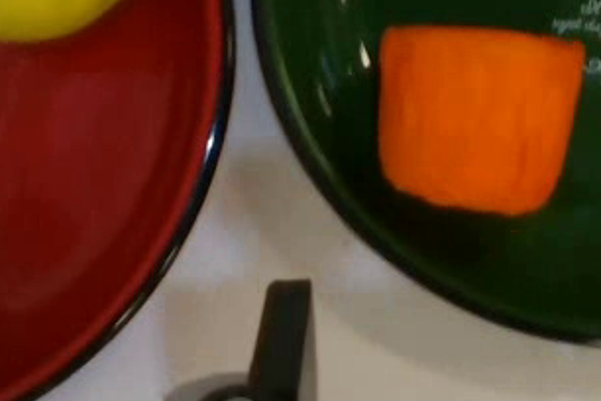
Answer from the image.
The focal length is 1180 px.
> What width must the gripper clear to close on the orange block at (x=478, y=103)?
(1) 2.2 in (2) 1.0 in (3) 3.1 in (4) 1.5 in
(1)
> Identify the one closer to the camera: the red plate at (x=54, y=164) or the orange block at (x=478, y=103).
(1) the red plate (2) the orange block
(2)
